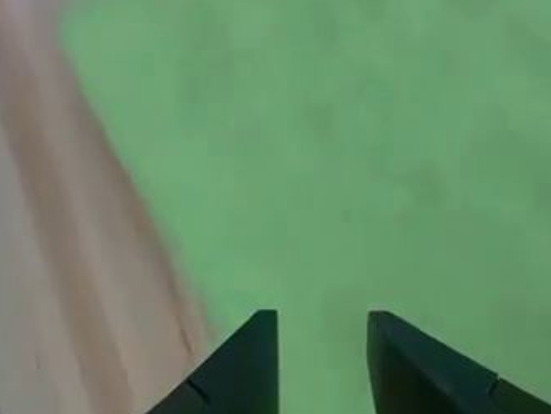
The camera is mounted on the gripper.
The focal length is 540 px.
gripper advance needed to reach the green towel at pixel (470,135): 7.5 cm
left-right and up-down from the gripper axis to the green towel: Right: 4.8 cm, then up: 2.7 cm
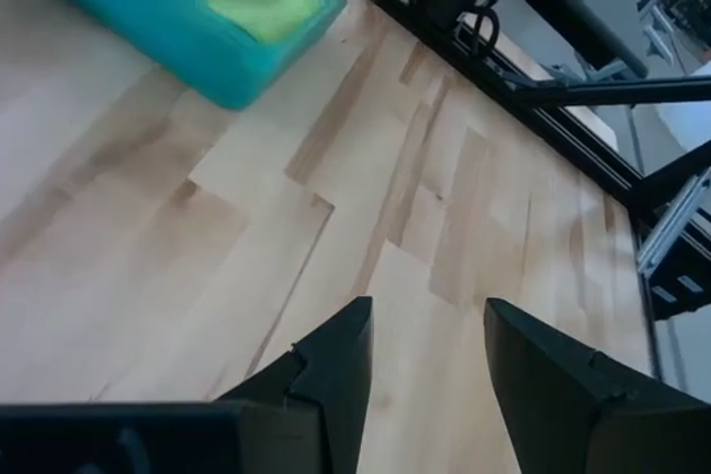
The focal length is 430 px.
gripper advance needed to reach the lime green towel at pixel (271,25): 19.6 cm
left-right and up-down from the gripper axis to the lime green towel: Left: 8.5 cm, then up: 9.1 cm
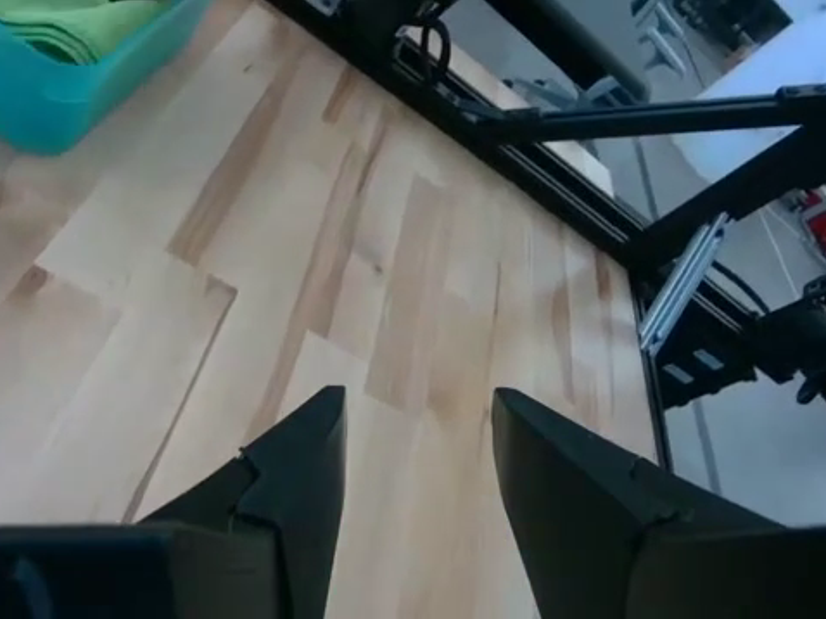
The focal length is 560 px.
gripper advance needed to reach the green towel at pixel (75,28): 18.3 cm
left-right and up-down from the gripper axis to the green towel: Left: 14.4 cm, then up: 9.1 cm
